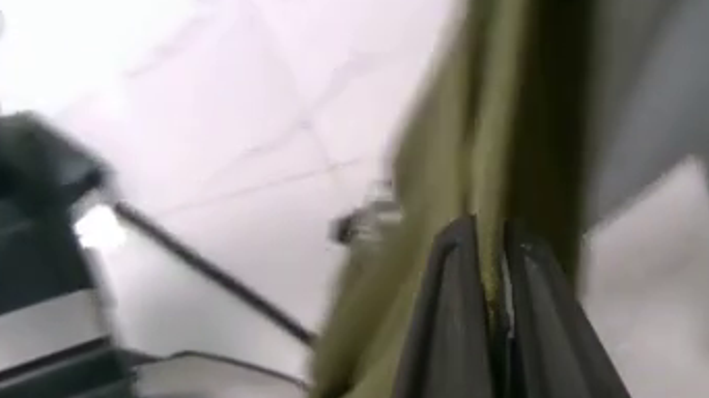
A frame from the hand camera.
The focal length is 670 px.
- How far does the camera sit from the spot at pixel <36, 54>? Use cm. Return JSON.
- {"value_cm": 149.1}
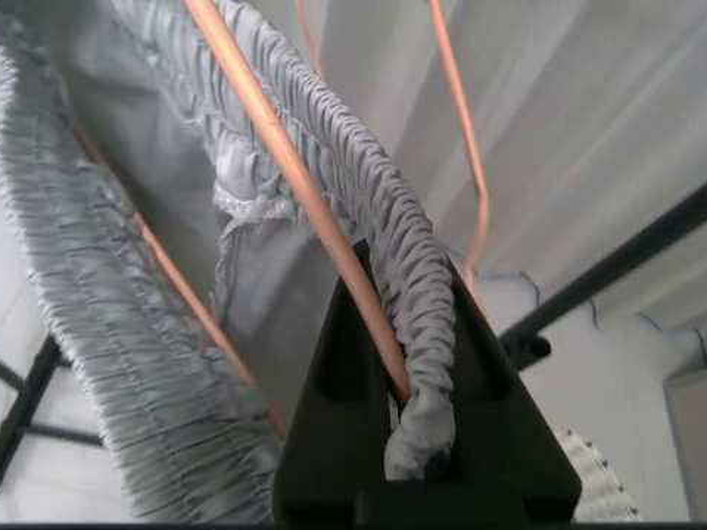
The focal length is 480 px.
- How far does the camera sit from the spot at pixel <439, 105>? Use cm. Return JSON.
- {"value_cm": 96.6}
